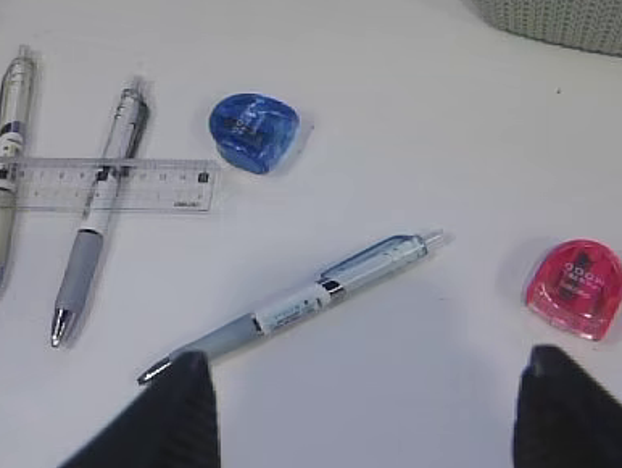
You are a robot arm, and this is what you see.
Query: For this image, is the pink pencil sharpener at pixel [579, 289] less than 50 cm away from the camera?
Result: yes
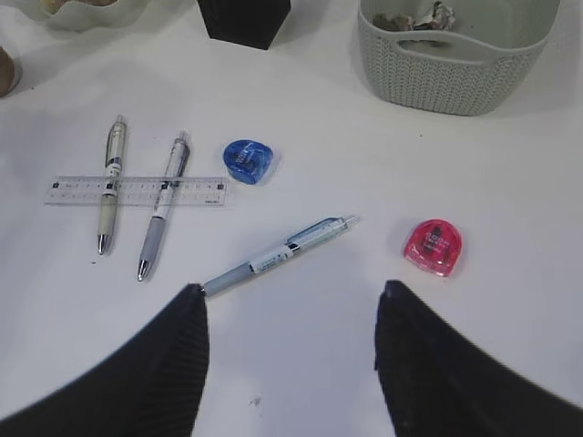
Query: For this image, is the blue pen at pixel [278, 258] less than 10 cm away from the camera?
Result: no
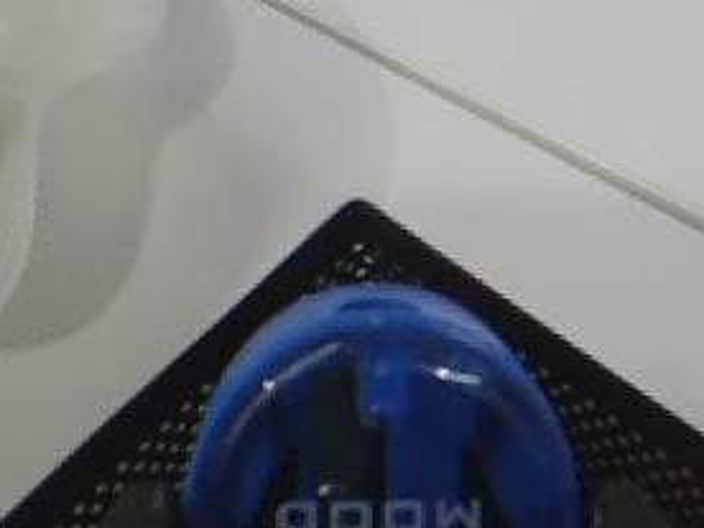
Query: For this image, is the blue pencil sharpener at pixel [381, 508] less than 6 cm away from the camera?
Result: no
